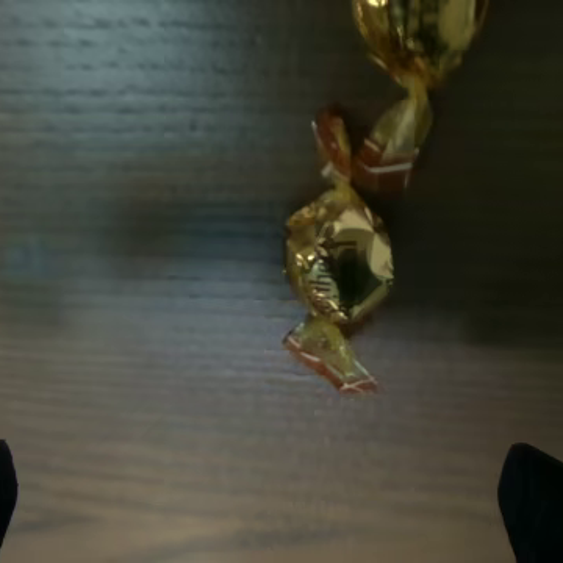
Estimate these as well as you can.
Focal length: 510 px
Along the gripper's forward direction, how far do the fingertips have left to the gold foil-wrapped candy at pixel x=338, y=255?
0.018 m
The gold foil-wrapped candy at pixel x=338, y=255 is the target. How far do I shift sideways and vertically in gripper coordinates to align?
Right by 0.014 m, up by 0.032 m
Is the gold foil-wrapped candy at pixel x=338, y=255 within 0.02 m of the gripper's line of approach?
No
